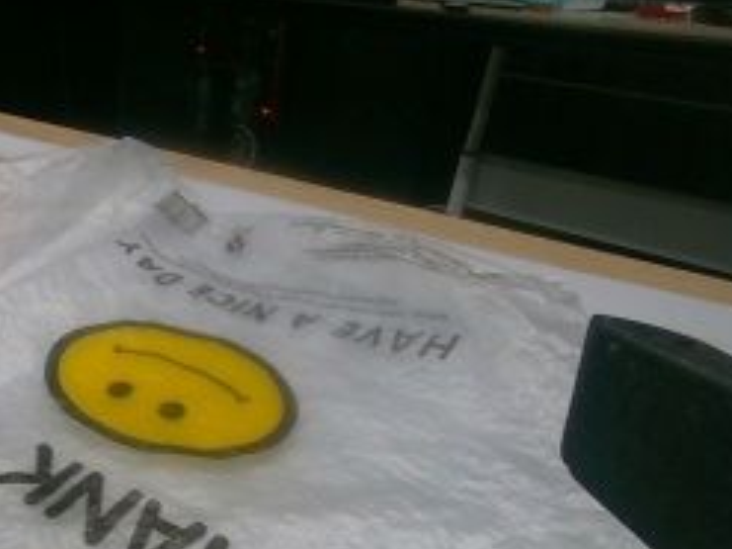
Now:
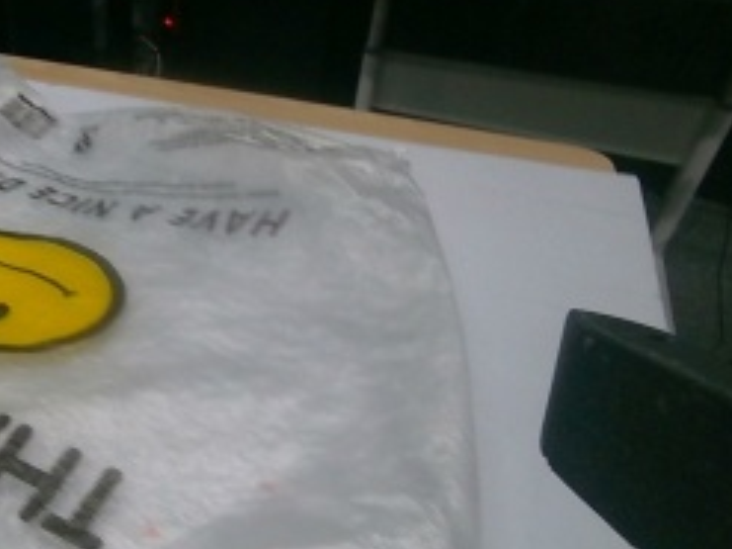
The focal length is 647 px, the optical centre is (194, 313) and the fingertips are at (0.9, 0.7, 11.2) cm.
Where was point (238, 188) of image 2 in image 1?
[403, 306]
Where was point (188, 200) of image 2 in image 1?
[349, 313]
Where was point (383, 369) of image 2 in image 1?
[583, 517]
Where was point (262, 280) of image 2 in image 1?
[435, 405]
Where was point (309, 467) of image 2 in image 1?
out of view
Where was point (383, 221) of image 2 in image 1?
[563, 357]
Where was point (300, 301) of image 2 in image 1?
[479, 432]
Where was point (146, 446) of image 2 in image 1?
out of view
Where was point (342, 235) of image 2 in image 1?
[518, 367]
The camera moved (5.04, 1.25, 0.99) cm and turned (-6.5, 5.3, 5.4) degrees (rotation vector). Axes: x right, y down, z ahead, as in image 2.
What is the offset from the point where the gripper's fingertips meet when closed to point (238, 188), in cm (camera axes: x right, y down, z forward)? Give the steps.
In image 1: (403, 306)
Lens distortion: small
With the camera's turn undone = (403, 306) rotated by (6.5, -5.3, -5.4) degrees = (335, 217)
Parallax in x = 335 - 238 = 97 px
Pixels from centre = 335 - 194 = 141 px
Depth = (focal length * move right - pixels from centre * move ahead) / parallax = (647 * 5.04 - 141 * 0.99) / 97 = (3260.88 - 139.59) / 97 = 3121.29 / 97 = 32.2 cm
Right of the camera = (x - centre x) * depth / focal length = (238 - 194) * 32.2 / 647 = 2.2 cm
Down from the camera = (y - centre y) * depth / focal length = (188 - 313) * 32.2 / 647 = -6.2 cm
Offset = (right, down, depth) - fingertips = (2.2, -6.2, 32.2) - (0.9, 0.7, 11.2) = (1.3, -6.9, 21.0) cm
Between the fingers? no
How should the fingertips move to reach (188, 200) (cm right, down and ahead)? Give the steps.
In image 1: (349, 313)
Lens distortion: small
With the camera's turn undone = (349, 313) rotated by (6.5, -5.3, -5.4) degrees = (284, 228)
Parallax in x = 284 - 188 = 96 px
Pixels from centre = 284 - 194 = 90 px
Depth = (focal length * move right - pixels from centre * move ahead) / parallax = (647 * 5.04 - 90 * 0.99) / 96 = (3260.88 - 89.1) / 96 = 3171.78 / 96 = 33.0 cm
Right of the camera = (x - centre x) * depth / focal length = (188 - 194) * 33.0 / 647 = -0.3 cm
Down from the camera = (y - centre y) * depth / focal length = (200 - 313) * 33.0 / 647 = -5.8 cm
Offset = (right, down, depth) - fingertips = (-0.3, -5.8, 33.0) - (0.9, 0.7, 11.2) = (-1.2, -6.5, 21.8) cm
Between the fingers? no
